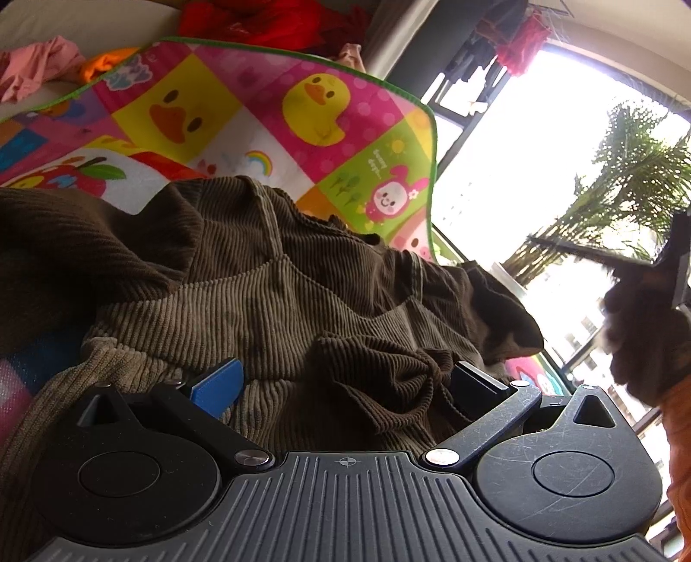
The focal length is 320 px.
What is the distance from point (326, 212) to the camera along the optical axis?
1.835 ft

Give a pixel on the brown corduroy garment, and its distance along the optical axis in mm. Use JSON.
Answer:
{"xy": [259, 281], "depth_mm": 192}

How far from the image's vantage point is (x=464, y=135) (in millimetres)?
2495

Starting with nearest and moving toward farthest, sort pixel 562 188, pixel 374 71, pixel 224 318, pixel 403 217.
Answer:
pixel 224 318
pixel 403 217
pixel 374 71
pixel 562 188

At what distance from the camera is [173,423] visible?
0.074m

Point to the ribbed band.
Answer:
(108, 359)

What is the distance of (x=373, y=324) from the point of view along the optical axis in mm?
220

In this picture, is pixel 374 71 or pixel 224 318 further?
pixel 374 71

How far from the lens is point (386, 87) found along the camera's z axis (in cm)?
46.4

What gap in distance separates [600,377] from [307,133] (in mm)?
2116

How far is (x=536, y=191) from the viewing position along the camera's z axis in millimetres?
2013

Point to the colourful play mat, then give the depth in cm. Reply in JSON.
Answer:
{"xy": [302, 143], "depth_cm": 47.8}

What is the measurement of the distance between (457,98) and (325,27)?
2.379 m

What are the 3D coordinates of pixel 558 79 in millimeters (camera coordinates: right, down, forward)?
(1685, -1642, 1750)

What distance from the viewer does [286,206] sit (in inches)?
10.10

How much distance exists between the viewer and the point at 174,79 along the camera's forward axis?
43.5 cm

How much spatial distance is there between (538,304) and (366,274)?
206.7 centimetres

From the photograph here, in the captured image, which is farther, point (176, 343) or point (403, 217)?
point (403, 217)

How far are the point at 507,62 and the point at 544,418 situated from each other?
2.423 meters

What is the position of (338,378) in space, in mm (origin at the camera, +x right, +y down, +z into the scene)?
(-4, 44, 150)
